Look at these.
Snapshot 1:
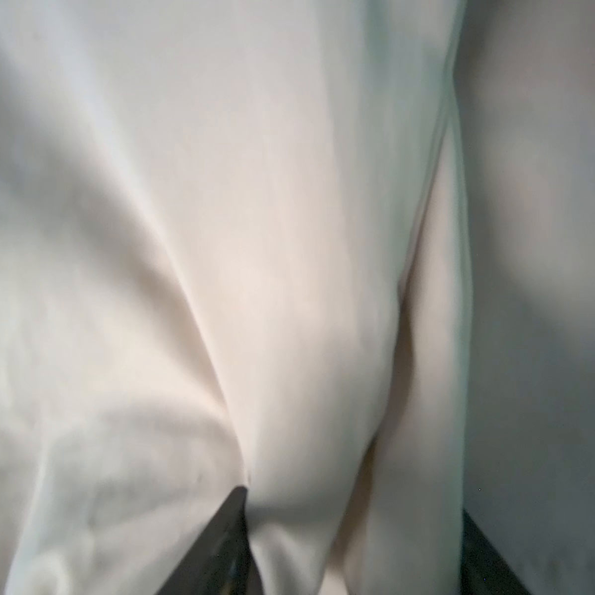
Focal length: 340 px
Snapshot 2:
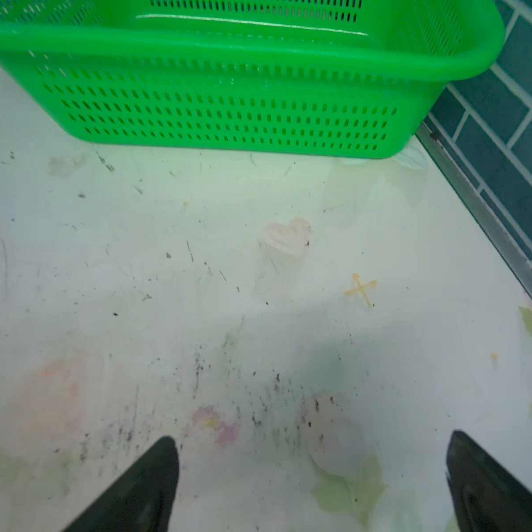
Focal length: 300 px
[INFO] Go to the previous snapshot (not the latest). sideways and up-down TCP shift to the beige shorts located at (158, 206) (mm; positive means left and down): (+41, -71)
